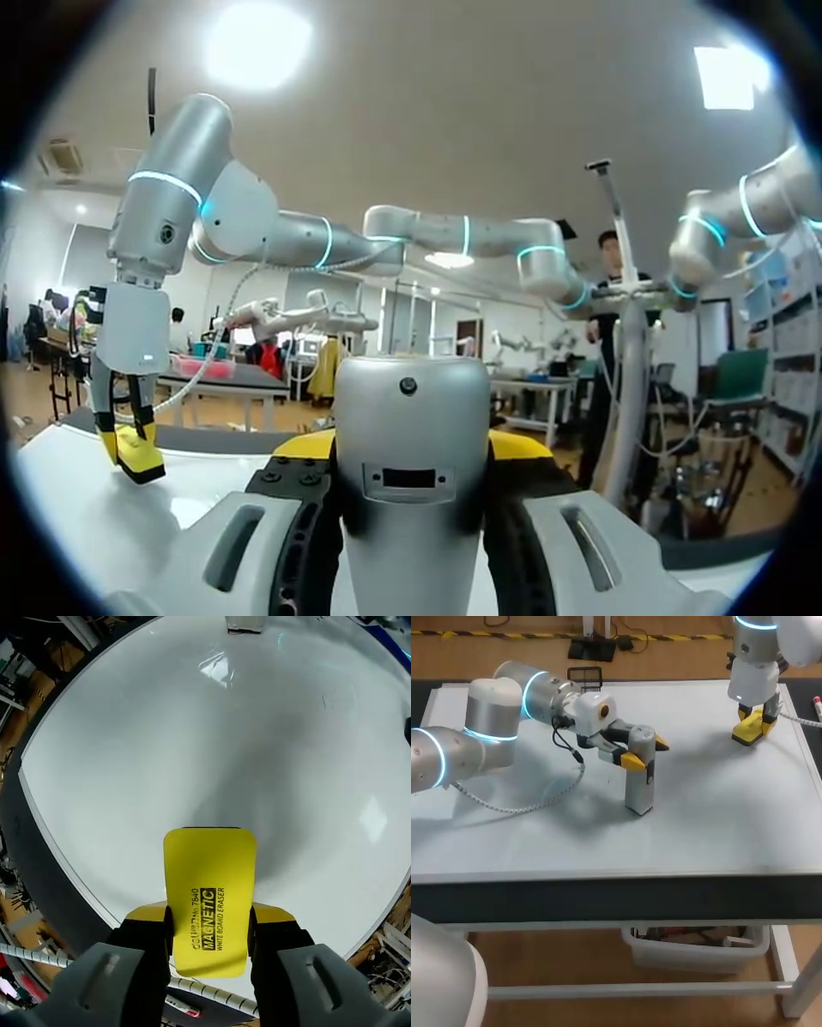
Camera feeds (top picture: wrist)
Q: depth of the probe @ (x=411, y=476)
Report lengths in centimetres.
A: 6.9 centimetres.
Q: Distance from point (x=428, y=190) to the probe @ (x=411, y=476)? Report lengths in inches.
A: 114.5 inches.
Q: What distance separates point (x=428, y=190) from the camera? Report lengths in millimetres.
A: 2628 millimetres.
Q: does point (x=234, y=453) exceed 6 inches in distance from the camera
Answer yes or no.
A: Yes.
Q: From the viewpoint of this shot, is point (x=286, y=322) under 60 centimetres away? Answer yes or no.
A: No.
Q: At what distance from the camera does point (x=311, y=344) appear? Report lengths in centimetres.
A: 424.2 centimetres.
